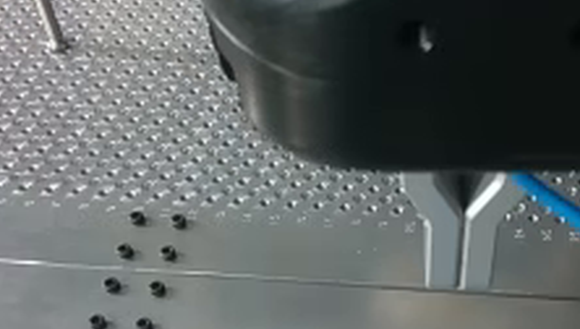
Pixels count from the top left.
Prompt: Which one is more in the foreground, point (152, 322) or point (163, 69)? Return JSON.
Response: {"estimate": "point (152, 322)"}

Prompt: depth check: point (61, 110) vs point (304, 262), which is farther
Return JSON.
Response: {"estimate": "point (61, 110)"}

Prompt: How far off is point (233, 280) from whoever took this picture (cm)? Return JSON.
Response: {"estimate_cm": 54.9}

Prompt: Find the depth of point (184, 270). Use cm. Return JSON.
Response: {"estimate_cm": 55.9}

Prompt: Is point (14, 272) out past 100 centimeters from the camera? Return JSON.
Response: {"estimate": false}

